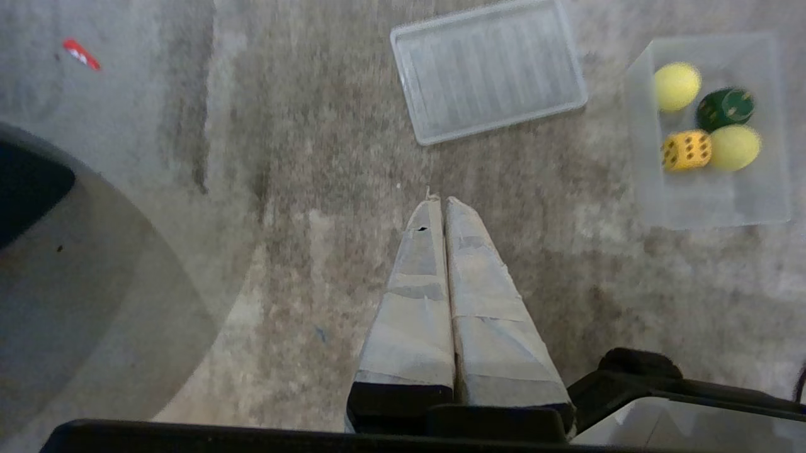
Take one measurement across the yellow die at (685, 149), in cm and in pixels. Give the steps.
Physical size ≈ 5.4 cm
Edges: (683, 131), (688, 168)
Size in the image = √((688 - 683)² + (168 - 131)²) = 37 px
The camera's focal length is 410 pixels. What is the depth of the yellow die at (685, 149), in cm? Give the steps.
Distance from the camera = focal length · physical size / size in the image = 410 · 5.4 / 37 = 59.8 cm
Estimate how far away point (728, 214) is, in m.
0.627
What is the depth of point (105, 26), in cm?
62.1
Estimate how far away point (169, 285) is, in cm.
61.1
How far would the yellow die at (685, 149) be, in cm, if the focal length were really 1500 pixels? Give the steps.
Distance from the camera = focal length · physical size / size in the image = 1500 · 5.4 / 37 = 218.9 cm
